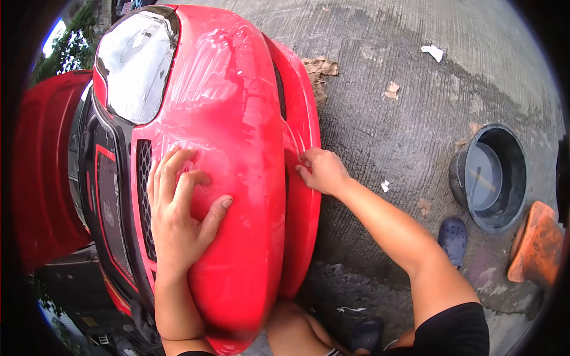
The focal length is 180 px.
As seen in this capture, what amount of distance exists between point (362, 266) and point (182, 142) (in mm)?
717

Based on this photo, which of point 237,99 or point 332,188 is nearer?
point 237,99

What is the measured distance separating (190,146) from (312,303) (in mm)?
742

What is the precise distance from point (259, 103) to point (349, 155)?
462 millimetres

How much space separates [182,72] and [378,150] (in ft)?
2.01

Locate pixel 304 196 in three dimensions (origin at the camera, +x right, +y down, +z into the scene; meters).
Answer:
(0.034, 0.041, 0.487)

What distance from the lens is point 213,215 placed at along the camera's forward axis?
0.727 ft

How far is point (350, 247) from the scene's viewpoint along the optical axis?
657mm

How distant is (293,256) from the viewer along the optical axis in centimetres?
50.1

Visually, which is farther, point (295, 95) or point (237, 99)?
point (295, 95)

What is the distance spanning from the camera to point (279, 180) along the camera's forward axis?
30.2 centimetres

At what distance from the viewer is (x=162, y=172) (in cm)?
18.4

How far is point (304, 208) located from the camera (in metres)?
0.49

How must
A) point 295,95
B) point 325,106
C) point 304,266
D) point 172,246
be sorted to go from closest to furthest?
point 172,246, point 295,95, point 304,266, point 325,106

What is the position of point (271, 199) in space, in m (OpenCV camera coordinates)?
(-0.030, 0.027, 0.278)

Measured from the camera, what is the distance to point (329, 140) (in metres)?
0.68

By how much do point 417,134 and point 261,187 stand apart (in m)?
0.56

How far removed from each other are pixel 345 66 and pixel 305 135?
40.9cm

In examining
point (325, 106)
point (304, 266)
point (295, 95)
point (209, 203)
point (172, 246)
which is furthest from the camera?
point (325, 106)

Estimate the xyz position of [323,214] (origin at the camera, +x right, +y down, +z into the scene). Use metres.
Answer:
(0.125, 0.129, 0.702)

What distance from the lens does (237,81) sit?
0.24 m

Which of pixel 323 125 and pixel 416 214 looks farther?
pixel 323 125

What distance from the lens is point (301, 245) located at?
496 mm
